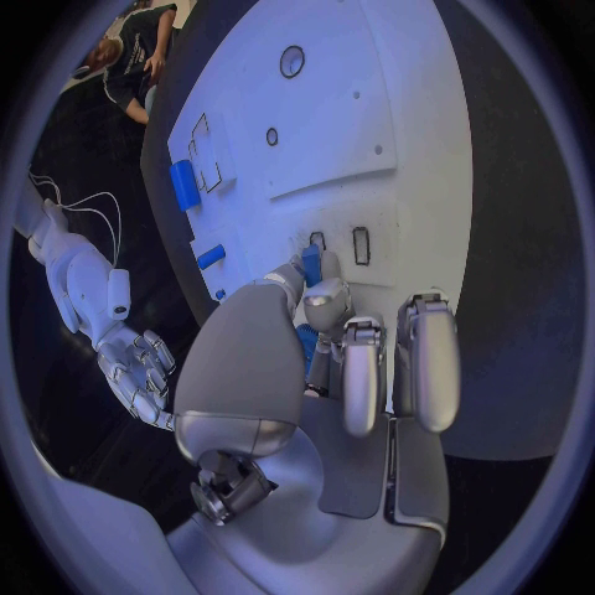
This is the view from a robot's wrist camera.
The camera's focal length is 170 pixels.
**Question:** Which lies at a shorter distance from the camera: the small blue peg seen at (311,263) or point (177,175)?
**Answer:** small blue peg seen at (311,263)

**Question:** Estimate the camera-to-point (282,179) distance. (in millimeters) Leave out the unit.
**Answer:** 129

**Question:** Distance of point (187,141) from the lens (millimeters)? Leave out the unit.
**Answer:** 182

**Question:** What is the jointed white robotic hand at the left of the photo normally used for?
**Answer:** It is normally used for grasping and manipulating objects.

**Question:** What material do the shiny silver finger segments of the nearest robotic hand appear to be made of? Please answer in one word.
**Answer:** Metal

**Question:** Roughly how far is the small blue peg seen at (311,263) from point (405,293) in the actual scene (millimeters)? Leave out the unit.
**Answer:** 78

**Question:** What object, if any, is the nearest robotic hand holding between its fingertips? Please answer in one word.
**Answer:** Peg

